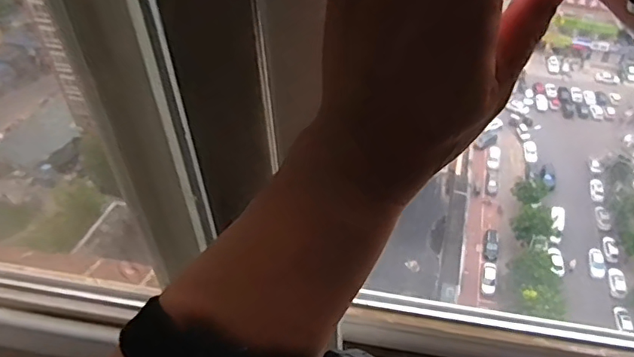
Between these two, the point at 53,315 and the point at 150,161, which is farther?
the point at 53,315

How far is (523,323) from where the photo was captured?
50.6 cm

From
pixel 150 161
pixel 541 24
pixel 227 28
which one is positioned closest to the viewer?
pixel 541 24

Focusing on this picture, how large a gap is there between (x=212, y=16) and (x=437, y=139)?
6.44 inches

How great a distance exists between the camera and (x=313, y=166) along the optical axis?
216 mm

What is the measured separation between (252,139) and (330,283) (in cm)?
17.2

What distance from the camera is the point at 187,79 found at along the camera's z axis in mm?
342

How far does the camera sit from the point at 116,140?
44.7cm

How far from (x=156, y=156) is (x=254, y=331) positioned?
0.289 metres

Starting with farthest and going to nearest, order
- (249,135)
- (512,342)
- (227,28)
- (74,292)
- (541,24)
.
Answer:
(74,292), (512,342), (249,135), (227,28), (541,24)

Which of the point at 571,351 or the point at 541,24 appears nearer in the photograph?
the point at 541,24

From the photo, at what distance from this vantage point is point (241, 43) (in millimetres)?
314

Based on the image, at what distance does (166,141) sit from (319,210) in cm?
26.8

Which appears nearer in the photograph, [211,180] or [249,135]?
[249,135]

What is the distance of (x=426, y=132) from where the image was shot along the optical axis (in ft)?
0.674

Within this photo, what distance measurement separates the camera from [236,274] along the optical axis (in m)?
0.198

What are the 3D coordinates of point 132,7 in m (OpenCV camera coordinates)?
(-0.115, -0.109, 0.375)

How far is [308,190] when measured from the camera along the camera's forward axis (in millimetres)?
212

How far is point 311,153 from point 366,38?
0.051 meters

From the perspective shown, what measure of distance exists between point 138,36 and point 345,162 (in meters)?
0.232

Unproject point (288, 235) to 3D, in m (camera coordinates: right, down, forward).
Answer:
(-0.010, 0.023, 0.204)

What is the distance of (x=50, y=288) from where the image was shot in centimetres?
57.2

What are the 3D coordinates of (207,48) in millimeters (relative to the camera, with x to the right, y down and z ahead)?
(-61, -74, 324)
